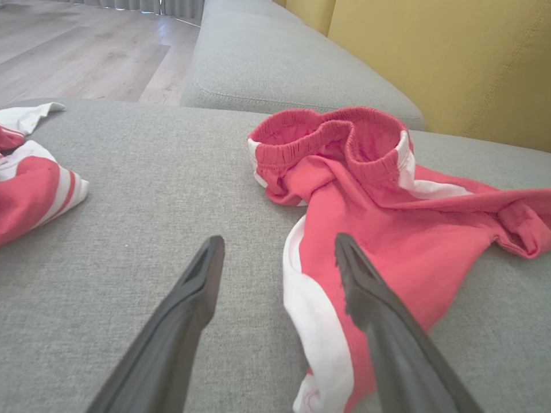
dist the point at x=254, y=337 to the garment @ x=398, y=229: 12.9 cm
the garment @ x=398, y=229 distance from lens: 20.5 cm
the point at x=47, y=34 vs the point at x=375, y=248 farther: the point at x=47, y=34
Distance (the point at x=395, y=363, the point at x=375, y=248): 14.2 cm
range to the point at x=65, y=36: 184.3 cm
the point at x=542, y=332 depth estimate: 17.7 cm
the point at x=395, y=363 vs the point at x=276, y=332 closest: the point at x=395, y=363
